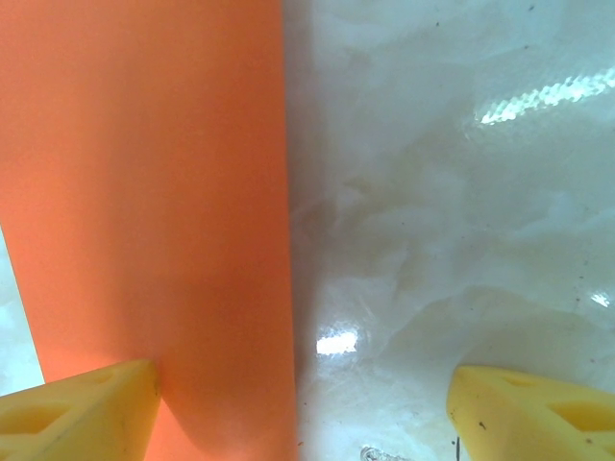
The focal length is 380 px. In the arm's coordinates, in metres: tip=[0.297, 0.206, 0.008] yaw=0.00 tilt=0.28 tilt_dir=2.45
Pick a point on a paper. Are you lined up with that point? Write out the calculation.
Paper: at (144, 192)
Spot straight below the gripper: (313, 368)
Gap right in the picture ≈ -0.039 m
Gap up in the picture ≈ 0.045 m
Picture right, in the arm's axes = (cos(yaw), sin(yaw)) = (cos(0.00), sin(0.00)) = (1.000, 0.000)
Picture up, in the arm's axes = (-sin(yaw), cos(yaw)) = (0.000, 1.000)
Move = gap right × picture right + gap up × picture up = -0.039 × (1.000, 0.000) + 0.045 × (0.000, 1.000) = (-0.039, 0.045) m
Goal = tip + move = (0.297, 0.206) + (-0.039, 0.045) = (0.258, 0.251) m
Length of the move = √((-0.039)² + 0.045²) = 0.060 m
Lined up (within 0.02 m)? 0.060 ≥ 0.02, so no
